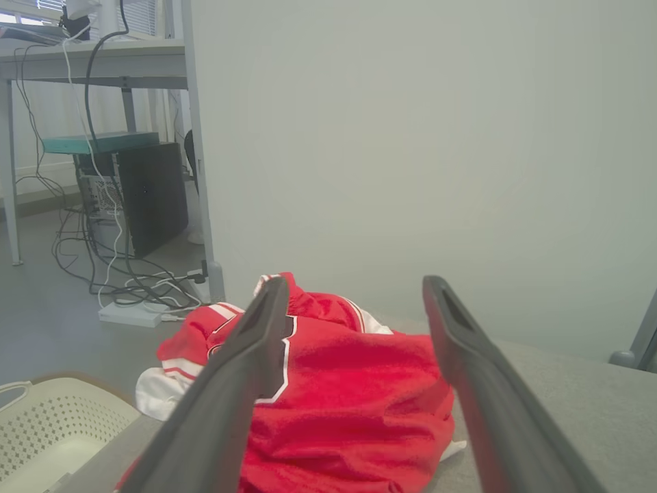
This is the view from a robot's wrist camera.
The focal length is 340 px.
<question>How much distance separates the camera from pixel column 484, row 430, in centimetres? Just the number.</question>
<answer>5.8</answer>
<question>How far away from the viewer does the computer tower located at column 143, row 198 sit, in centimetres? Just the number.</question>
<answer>156.9</answer>
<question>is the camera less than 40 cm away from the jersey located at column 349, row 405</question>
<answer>Yep</answer>
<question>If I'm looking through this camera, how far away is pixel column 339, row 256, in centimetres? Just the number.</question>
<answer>76.1</answer>
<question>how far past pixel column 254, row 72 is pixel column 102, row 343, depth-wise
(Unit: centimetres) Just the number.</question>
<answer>28.4</answer>
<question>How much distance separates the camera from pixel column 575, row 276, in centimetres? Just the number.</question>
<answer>57.4</answer>
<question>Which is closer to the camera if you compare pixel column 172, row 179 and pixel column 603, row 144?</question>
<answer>pixel column 603, row 144</answer>
